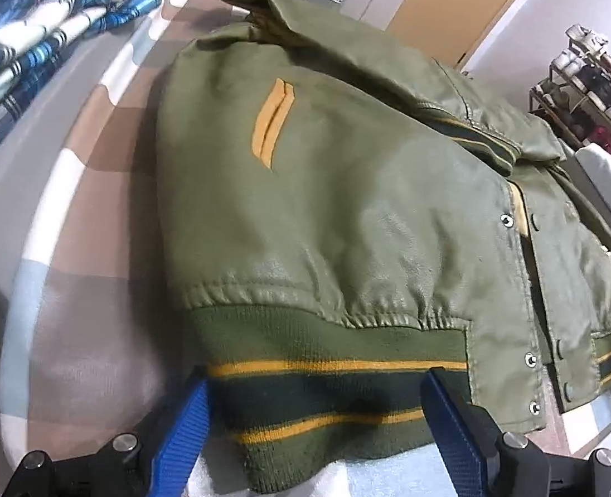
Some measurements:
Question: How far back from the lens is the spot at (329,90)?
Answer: 25cm

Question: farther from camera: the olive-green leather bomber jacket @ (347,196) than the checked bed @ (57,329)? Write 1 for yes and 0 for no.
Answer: 1

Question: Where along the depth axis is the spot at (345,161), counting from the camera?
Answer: 19cm

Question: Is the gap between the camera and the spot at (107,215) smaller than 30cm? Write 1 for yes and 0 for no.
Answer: 1

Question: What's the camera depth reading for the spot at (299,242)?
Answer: 14cm

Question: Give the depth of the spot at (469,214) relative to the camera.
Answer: 21cm

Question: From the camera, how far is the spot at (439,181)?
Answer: 21cm

